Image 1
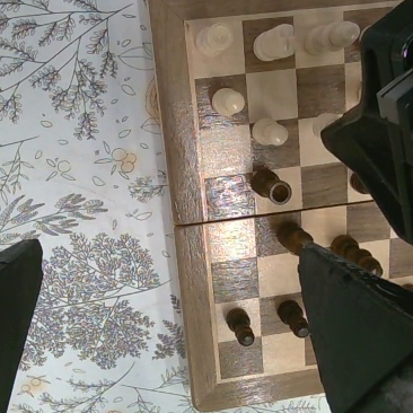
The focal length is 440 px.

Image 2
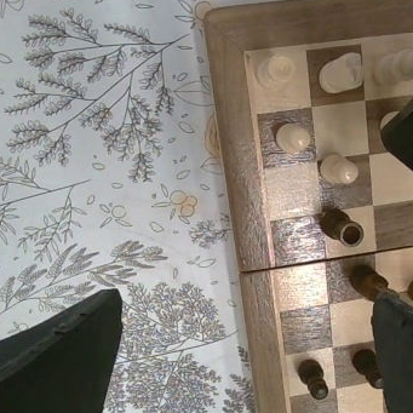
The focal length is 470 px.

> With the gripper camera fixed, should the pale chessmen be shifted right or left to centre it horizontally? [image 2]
left
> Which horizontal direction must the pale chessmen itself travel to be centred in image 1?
left
